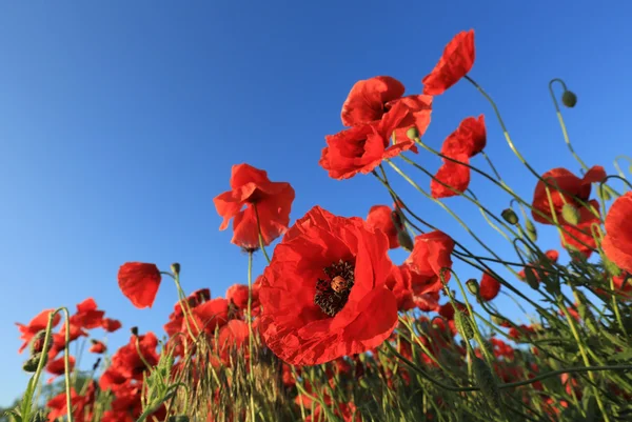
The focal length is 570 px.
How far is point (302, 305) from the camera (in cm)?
30.9
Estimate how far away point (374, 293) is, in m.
0.266
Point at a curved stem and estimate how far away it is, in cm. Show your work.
Pixel: (260, 235)
Endpoints: (254, 204), (269, 263)
Apparent size = sqrt((269 - 254)^2 + (263 - 204)^2) = 61 px
Real size ≈ 4.0 cm
Depth = focal length * real size / apparent size = 570 * 4.0 / 61 = 37.4 cm
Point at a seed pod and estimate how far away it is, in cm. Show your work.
Pixel: (487, 382)
Endpoints: (475, 357), (498, 407)
Apparent size = sqrt((498 - 475)^2 + (407 - 357)^2) = 55 px
Real size ≈ 2.4 cm
Depth = focal length * real size / apparent size = 570 * 2.4 / 55 = 24.9 cm
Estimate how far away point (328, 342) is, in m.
0.278
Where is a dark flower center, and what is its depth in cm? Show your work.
Pixel: (334, 287)
Endpoints: (324, 312), (346, 261)
Apparent size = sqrt((346 - 324)^2 + (312 - 261)^2) = 56 px
Real size ≈ 3.1 cm
Depth = focal length * real size / apparent size = 570 * 3.1 / 56 = 31.6 cm
